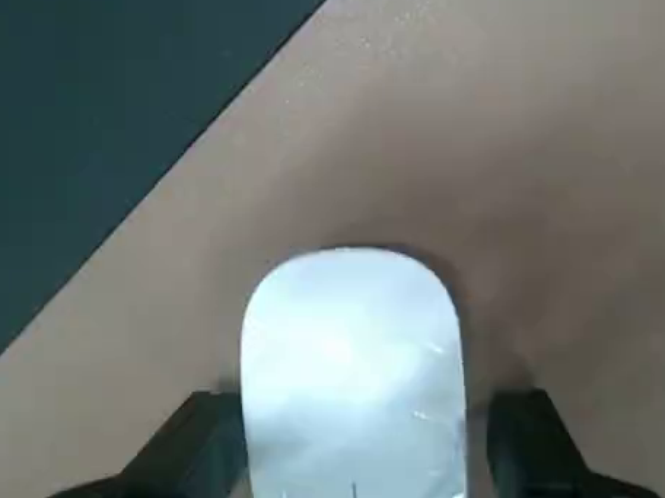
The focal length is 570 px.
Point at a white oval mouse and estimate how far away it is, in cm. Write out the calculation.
Pixel: (352, 361)
Opposite edges: (244, 409), (464, 409)
Size in the image = 464 - 244 = 220 px
Actual size ≈ 5.6 cm
Depth = focal length * actual size / size in the image = 570 * 5.6 / 220 = 14.5 cm
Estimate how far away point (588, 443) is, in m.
0.163
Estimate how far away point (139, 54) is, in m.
0.150
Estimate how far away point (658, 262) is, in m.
0.150
